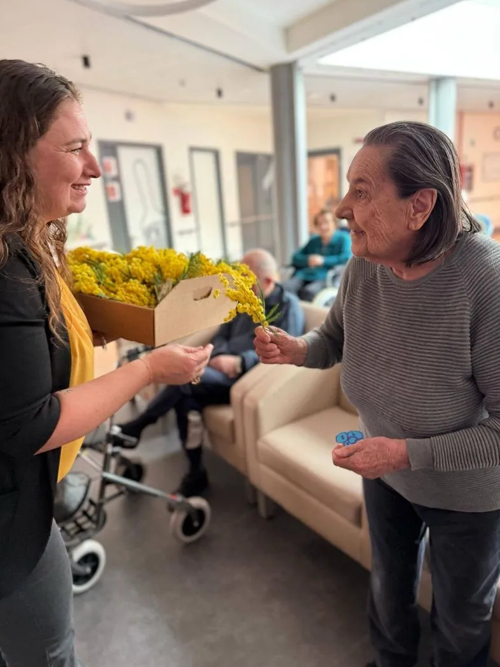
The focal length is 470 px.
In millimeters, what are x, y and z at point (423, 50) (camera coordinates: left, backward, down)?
(-1210, -3275, -1976)

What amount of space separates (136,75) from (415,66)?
2341mm

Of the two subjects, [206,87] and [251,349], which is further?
[206,87]

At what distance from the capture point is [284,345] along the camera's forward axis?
119 cm

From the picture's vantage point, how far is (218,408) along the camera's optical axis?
2347 mm

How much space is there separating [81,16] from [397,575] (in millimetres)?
3066

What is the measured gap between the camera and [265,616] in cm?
170

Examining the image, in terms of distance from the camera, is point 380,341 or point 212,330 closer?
point 380,341

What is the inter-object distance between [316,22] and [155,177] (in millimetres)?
3115

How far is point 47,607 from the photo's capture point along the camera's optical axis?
93 cm

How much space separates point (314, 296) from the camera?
3.73 metres

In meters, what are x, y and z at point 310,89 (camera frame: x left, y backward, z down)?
(-0.61, -4.72, -2.46)

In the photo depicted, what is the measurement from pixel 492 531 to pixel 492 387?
1.21ft

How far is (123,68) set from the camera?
3.86 metres

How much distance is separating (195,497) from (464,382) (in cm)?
149

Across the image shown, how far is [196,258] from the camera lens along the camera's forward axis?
1.17 meters

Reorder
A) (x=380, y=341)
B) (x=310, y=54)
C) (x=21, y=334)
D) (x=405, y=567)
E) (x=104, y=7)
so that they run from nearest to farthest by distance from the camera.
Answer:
1. (x=21, y=334)
2. (x=380, y=341)
3. (x=405, y=567)
4. (x=104, y=7)
5. (x=310, y=54)

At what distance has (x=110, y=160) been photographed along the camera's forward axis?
16.5ft

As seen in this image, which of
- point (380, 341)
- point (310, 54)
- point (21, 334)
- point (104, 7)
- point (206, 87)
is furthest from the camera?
point (206, 87)

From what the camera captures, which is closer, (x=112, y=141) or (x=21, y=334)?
(x=21, y=334)

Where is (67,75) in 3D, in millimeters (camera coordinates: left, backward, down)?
(1566, -4024, -2218)

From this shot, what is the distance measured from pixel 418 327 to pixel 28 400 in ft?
2.42

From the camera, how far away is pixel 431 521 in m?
1.08
